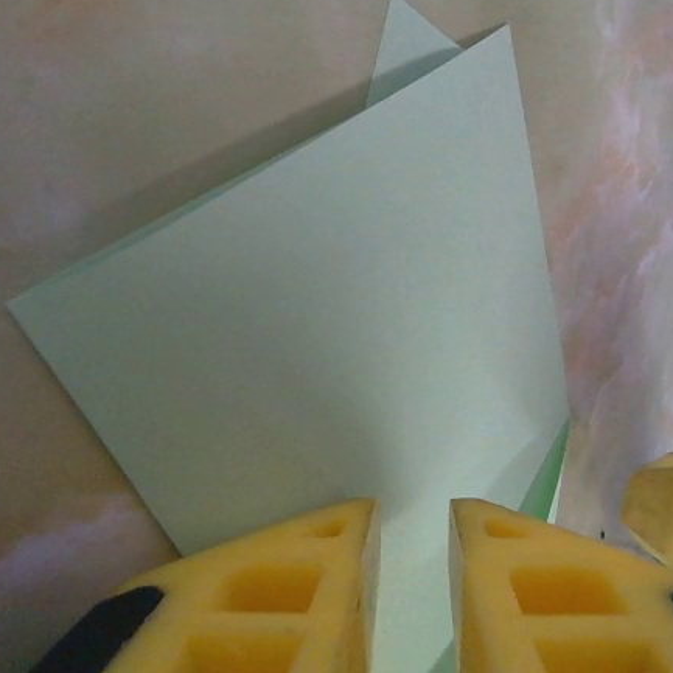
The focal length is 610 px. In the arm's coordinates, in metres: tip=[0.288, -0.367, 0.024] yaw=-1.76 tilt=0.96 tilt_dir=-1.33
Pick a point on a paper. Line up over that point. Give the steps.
Paper: at (345, 331)
Spot straight below the gripper: (365, 472)
Error right in the image ≈ -0.006 m
Error up in the image ≈ 0.025 m
Image right, in the arm's axes = (cos(yaw), sin(yaw)) = (cos(-1.76), sin(-1.76)) = (-0.188, -0.982)
Image up, in the arm's axes = (-sin(yaw), cos(yaw)) = (0.982, -0.188)
Move = error right · image right + error up · image up = -0.006 · (-0.188, -0.982) + 0.025 · (0.982, -0.188) = (0.026, 0.001) m
Goal = tip + move = (0.288, -0.367) + (0.026, 0.001) = (0.314, -0.366) m
Length of the move = √(0.026² + 0.001²) = 0.026 m
Lined up before moving (within 0.02 m)? 0.026 ≥ 0.02, so no
